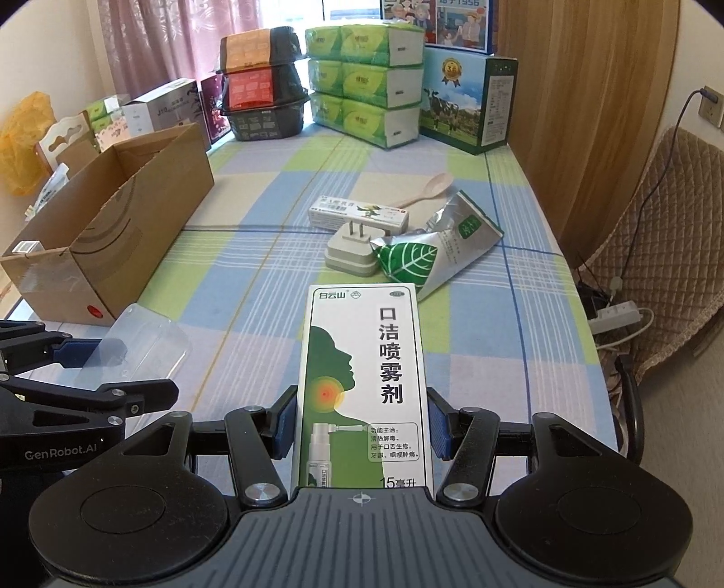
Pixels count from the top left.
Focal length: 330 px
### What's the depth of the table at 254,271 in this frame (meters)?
Approx. 0.391 meters

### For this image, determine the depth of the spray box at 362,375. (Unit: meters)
Approx. 0.130 meters

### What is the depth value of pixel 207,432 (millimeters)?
Approx. 83 millimeters

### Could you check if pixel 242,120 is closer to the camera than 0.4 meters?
No

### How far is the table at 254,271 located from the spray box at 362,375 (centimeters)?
Approx. 30.0 centimeters

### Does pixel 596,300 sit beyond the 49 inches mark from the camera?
No

